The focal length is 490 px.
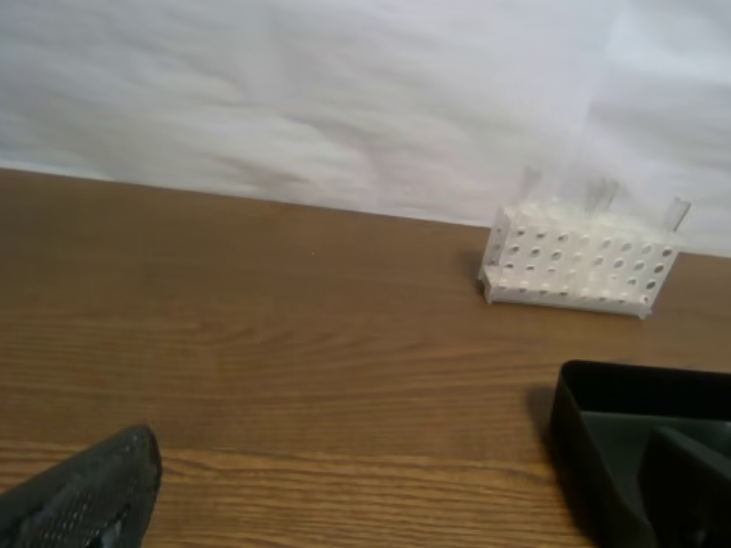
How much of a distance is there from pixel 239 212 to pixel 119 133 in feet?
0.549

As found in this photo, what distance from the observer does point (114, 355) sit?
360 millimetres

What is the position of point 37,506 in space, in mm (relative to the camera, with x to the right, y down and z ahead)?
(-44, 31, 69)

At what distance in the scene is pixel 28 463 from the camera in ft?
0.913

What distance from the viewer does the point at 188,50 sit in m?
0.546

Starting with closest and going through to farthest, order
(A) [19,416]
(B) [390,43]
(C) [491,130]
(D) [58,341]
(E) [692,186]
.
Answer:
(A) [19,416]
(D) [58,341]
(B) [390,43]
(C) [491,130]
(E) [692,186]

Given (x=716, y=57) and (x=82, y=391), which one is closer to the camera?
(x=82, y=391)

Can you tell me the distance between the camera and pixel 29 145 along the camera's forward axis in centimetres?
59.9

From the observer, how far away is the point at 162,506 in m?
0.265

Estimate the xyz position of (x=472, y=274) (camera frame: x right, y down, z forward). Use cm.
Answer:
(11.8, 0.1, 53.4)

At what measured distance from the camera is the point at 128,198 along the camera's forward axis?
58.1cm

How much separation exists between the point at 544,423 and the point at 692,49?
19.03 inches

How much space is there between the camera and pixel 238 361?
0.369 m

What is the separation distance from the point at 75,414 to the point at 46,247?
22.7 centimetres

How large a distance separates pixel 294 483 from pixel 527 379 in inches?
8.11

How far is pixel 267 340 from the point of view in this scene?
0.394 metres

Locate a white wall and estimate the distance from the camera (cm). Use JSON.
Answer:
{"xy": [224, 92], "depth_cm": 56.8}

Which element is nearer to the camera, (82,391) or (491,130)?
(82,391)
